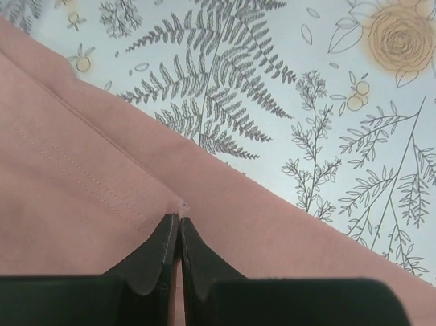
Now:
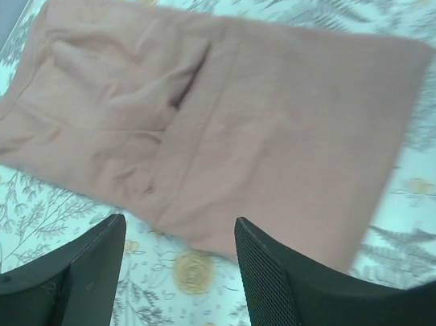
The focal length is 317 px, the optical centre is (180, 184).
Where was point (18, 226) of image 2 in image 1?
out of view
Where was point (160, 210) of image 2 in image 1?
out of view
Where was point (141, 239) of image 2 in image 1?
out of view
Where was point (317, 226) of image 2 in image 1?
out of view
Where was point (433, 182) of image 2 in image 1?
out of view
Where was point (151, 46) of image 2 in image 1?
out of view
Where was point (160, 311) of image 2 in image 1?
out of view
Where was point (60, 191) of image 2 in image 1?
out of view
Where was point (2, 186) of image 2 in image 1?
out of view
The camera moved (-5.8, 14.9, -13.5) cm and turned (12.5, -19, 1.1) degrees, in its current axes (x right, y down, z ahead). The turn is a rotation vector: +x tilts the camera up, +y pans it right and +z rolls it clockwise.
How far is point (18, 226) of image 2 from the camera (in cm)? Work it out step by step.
In image 1: out of view, so can't triangulate
Estimated depth ≈ 35.6 cm
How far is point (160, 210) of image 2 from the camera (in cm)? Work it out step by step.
In image 1: out of view, so can't triangulate
Estimated depth ≈ 30.7 cm
